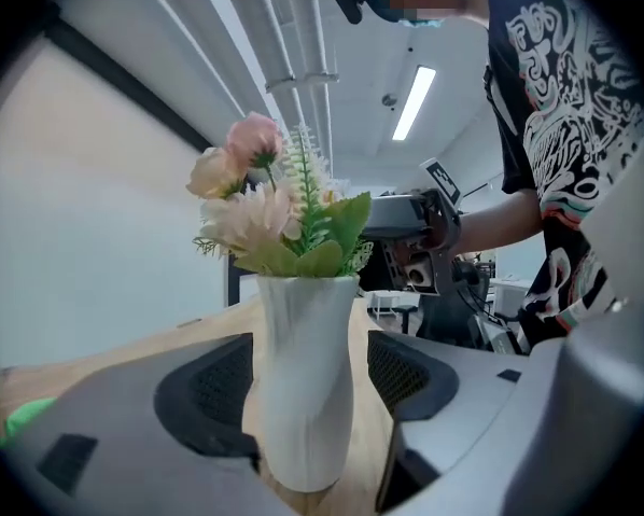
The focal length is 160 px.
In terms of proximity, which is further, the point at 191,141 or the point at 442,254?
the point at 191,141

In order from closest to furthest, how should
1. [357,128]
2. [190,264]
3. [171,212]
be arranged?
1. [171,212]
2. [190,264]
3. [357,128]

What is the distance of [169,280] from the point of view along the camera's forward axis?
0.72 meters

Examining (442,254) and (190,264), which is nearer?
(442,254)

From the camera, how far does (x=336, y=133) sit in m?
2.63

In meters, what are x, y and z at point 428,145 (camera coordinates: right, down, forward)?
(2.307, -2.403, 2.746)

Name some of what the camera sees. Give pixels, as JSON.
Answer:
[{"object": "white vase", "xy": [302, 338]}]

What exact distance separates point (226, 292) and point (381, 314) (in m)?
2.61

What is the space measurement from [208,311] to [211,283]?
0.712 ft

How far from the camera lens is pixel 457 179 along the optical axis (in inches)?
114.25

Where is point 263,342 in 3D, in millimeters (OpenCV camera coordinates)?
(-178, 258, 447)

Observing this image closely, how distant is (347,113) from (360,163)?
4.109ft

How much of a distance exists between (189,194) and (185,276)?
533 millimetres

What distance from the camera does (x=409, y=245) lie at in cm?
17.6

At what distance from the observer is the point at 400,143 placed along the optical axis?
282.1cm

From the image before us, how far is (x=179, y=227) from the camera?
2.568 ft

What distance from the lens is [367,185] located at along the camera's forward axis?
3.28m

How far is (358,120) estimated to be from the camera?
2291mm
